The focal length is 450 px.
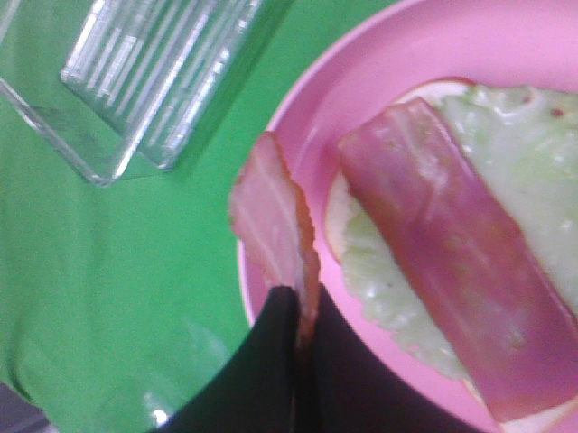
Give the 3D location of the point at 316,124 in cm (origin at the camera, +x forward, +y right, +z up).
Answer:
(21.4, 1.3, 3.6)

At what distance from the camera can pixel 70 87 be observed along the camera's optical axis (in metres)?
0.303

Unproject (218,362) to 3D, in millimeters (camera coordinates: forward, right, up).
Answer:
(260, -40, -93)

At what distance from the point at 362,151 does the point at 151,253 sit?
0.516 ft

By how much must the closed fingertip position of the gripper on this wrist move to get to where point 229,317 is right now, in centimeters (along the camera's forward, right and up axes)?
(13.4, -3.3, -3.5)

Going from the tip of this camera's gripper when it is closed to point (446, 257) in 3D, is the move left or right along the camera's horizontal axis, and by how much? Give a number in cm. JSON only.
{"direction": "right", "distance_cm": 5.9}

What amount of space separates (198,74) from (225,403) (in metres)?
0.218

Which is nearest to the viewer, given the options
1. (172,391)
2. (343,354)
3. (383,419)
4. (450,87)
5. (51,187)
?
(383,419)

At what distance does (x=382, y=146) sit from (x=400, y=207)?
26 mm

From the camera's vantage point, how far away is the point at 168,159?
0.878 ft

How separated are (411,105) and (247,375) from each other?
133mm

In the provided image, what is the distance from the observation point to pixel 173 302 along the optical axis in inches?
10.72

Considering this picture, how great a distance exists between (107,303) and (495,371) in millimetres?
233

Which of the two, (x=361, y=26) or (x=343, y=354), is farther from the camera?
(x=361, y=26)

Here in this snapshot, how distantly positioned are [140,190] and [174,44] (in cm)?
9.0

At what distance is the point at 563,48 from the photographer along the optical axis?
0.175 metres

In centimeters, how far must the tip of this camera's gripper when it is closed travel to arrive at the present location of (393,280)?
7.6

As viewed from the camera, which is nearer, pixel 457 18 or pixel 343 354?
pixel 343 354

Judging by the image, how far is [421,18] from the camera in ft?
0.596

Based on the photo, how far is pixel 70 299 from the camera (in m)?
0.310

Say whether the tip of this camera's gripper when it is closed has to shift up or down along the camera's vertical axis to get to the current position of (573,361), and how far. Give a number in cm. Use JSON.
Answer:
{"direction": "down", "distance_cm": 2.5}

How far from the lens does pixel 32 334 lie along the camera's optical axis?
1.078 ft

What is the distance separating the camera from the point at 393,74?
7.85 inches

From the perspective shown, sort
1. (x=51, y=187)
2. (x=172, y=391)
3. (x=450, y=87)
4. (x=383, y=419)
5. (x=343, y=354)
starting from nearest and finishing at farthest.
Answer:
(x=383, y=419)
(x=343, y=354)
(x=450, y=87)
(x=172, y=391)
(x=51, y=187)

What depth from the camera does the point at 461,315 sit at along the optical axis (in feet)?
0.560

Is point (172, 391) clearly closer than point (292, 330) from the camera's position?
No

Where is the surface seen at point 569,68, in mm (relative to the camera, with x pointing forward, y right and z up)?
(175, 108, 51)
